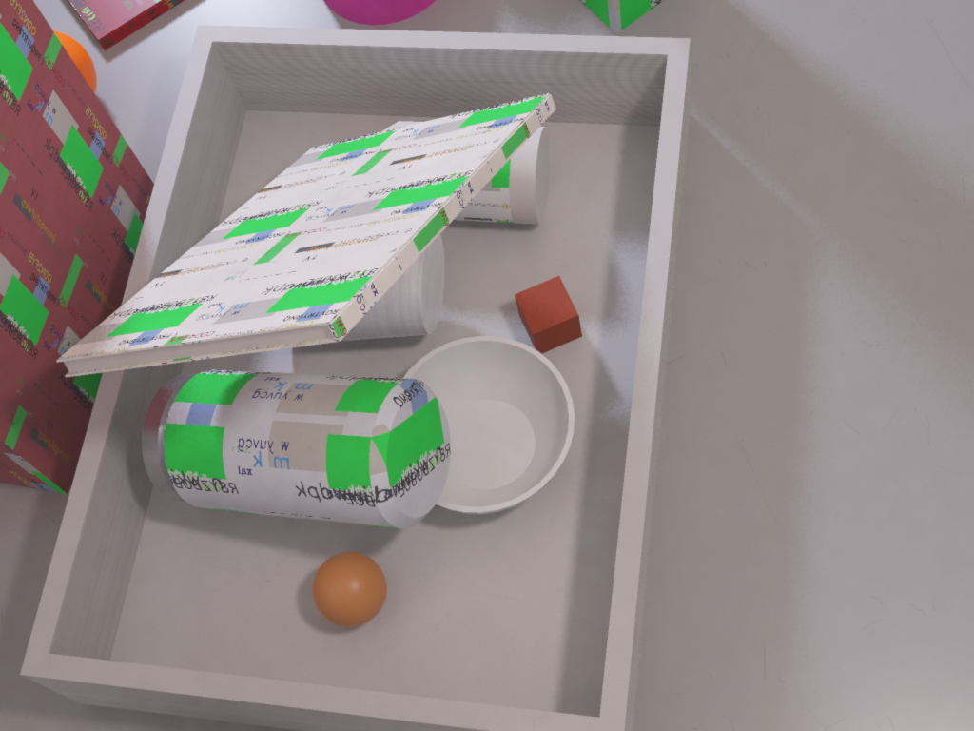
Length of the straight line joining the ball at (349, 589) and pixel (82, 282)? 24.1 centimetres
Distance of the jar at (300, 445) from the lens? 67.4 centimetres
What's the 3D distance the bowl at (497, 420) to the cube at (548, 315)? 6.6 centimetres
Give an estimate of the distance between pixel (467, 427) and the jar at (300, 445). 13.0 centimetres
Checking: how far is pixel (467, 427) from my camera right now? 77.5 centimetres
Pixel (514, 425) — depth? 77.2 centimetres
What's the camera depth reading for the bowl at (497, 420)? 77.5 centimetres
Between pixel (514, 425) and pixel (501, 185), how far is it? 13.9 centimetres
